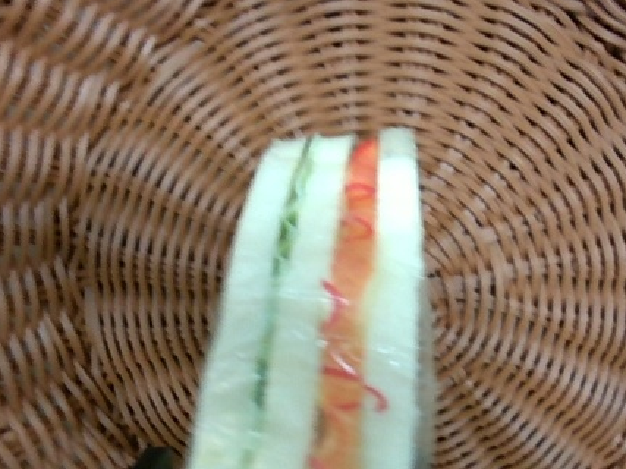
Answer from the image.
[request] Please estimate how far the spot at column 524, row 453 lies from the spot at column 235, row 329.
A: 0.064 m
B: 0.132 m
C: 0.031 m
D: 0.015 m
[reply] B
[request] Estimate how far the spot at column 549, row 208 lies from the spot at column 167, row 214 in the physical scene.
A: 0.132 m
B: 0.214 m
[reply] A
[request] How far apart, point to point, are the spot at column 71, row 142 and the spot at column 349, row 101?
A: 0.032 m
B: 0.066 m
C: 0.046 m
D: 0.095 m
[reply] D
